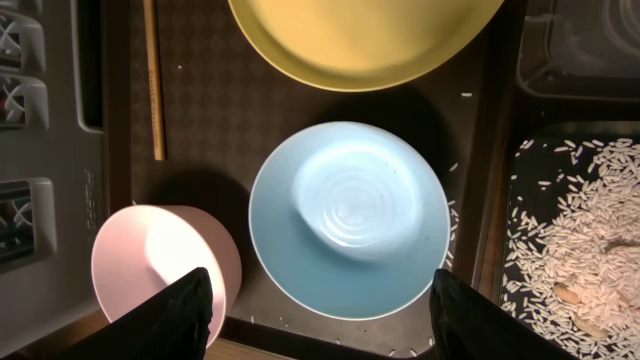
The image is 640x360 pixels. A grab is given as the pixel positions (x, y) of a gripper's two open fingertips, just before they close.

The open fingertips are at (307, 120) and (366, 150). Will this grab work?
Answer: No

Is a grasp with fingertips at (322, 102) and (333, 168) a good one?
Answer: Yes

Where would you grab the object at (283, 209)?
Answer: [[380, 326], [387, 238]]

